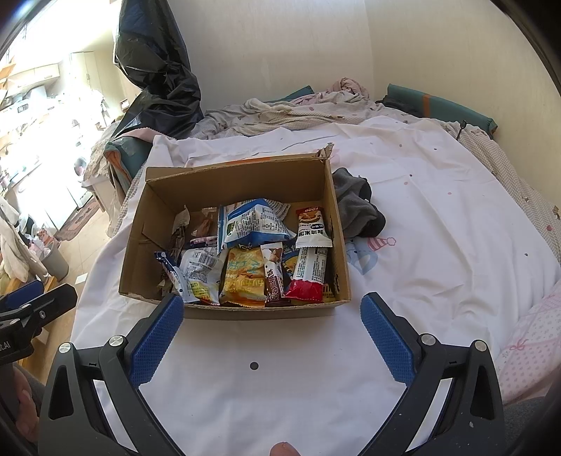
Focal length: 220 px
the depth at the cardboard box seen at column 154, row 224, in cm? Round it.
31 centimetres.

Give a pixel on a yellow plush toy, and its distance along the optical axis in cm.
Not in this picture.

